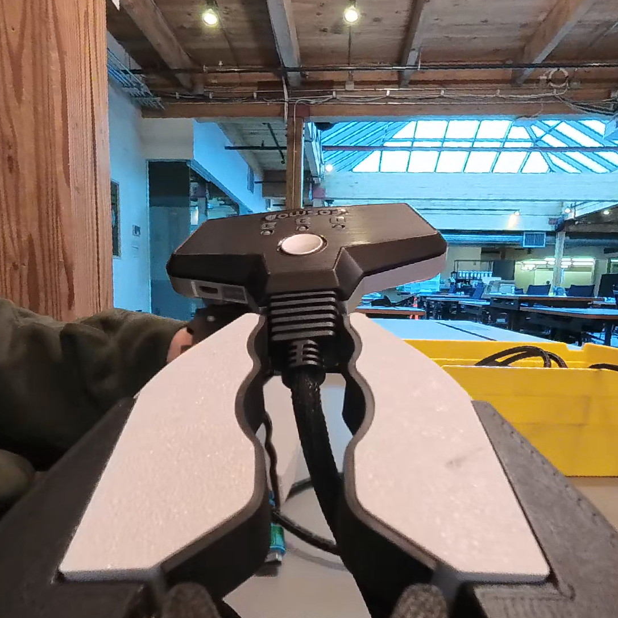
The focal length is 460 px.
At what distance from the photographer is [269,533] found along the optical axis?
7.7 centimetres

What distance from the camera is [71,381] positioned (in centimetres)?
36.6

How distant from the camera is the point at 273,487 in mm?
298

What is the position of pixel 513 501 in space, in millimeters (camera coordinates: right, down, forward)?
(33, 31, 71)

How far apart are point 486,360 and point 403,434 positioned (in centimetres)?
50.2

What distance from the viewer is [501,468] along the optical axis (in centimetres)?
7.7

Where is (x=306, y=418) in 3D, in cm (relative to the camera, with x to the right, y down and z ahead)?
(-0.1, 3.1, 12.1)

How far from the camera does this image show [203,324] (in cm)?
31.4

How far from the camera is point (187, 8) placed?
175.14 inches

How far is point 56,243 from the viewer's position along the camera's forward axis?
0.872 metres

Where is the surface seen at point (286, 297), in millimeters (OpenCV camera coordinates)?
(-7, -2, 140)

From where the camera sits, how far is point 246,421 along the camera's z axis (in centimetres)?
9.2

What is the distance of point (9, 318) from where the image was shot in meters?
0.392
